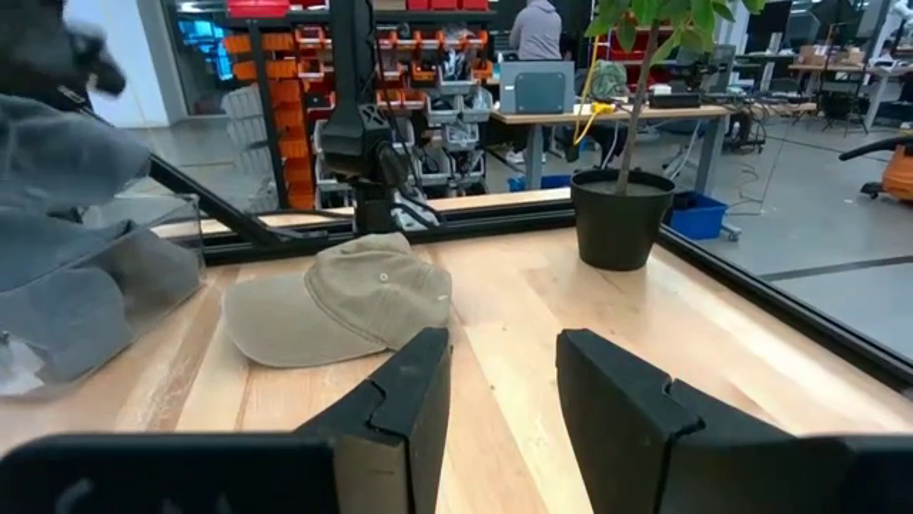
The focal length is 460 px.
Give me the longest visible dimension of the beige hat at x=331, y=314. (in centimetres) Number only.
19.5
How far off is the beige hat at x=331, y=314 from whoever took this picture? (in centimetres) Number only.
40.0
